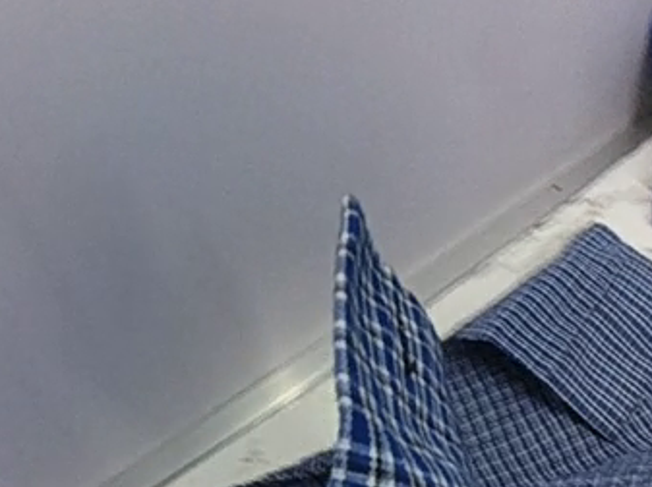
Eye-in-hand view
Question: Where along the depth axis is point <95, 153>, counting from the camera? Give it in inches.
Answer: 10.2 inches

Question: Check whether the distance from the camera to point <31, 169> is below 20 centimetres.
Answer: No

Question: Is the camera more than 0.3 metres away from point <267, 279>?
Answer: Yes

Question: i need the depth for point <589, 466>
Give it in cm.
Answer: 29.4 centimetres

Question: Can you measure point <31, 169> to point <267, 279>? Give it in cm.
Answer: 14.8 centimetres

